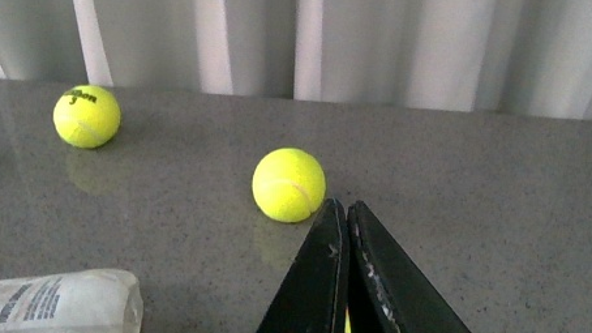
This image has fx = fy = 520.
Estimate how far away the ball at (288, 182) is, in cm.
47.1
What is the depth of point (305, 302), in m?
0.071
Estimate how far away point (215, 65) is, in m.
0.677
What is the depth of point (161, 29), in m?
0.693
